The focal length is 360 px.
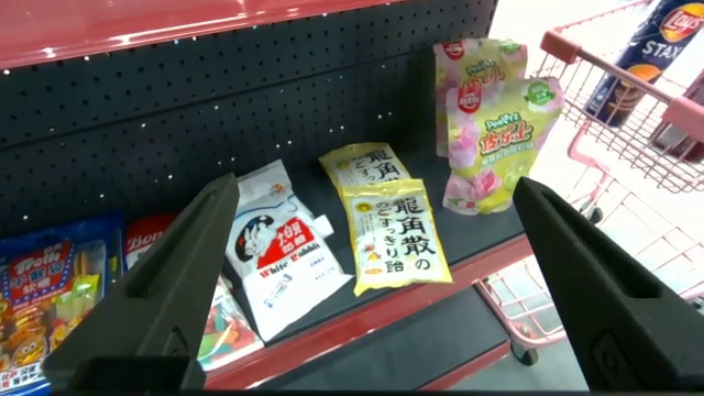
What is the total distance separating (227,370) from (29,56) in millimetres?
379

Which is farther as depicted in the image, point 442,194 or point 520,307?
point 520,307

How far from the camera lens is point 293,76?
21.10 inches

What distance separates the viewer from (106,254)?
51.2 centimetres

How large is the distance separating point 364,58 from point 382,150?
0.16 metres

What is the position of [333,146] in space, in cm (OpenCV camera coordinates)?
(-3.3, -10.4, 65.4)

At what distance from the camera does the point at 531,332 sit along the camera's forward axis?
2.776 feet

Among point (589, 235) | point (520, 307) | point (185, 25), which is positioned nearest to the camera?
point (589, 235)

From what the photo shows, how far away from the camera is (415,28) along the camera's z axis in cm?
56.9

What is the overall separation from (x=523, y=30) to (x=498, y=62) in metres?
0.15

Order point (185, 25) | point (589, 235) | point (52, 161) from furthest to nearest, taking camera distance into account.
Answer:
point (52, 161) → point (185, 25) → point (589, 235)

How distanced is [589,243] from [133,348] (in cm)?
11.2

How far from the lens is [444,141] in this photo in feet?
2.11

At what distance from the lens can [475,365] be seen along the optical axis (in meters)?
0.84

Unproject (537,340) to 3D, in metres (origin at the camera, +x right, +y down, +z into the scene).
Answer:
(0.428, 0.314, 0.831)

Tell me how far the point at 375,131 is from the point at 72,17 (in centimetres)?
56.1

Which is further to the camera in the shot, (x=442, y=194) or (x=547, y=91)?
(x=442, y=194)

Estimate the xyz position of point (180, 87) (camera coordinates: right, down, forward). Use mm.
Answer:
(-229, -156, 480)

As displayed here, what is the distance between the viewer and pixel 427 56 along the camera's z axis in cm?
61.3

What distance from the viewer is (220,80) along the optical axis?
0.50 meters

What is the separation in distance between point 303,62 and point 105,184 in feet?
1.11

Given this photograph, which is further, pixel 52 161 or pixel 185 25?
pixel 52 161

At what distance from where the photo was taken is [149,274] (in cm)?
8.5
